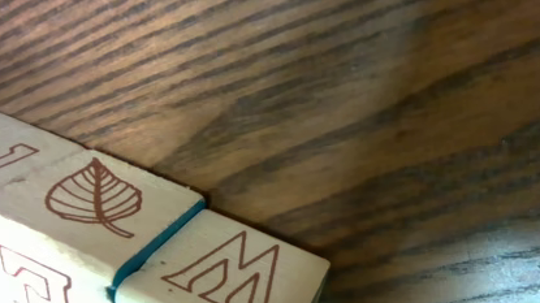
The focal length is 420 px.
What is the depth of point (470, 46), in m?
0.066
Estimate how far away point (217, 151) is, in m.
0.088
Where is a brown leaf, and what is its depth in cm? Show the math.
Location: (91, 198)
Edge pixels: (60, 182), (141, 207)
Size in the image = √((141 - 60)² + (207 - 182)²) = 85 px
Actual size ≈ 1.7 cm
Distance from the camera = focal length × actual size / size in the image = 420 × 1.7 / 85 = 8.4 cm
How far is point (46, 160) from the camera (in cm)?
8.8
